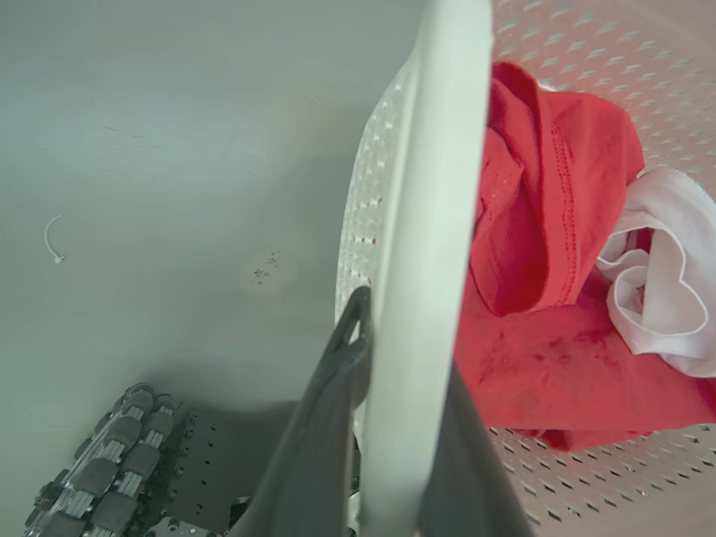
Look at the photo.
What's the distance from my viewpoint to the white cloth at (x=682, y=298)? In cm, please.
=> 17.6cm.
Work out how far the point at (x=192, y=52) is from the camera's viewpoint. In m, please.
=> 0.307m.
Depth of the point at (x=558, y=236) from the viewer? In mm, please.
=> 160mm.
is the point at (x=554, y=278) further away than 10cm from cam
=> Yes.
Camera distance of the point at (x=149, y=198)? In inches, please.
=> 12.3in.
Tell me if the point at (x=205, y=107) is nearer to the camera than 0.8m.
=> Yes.
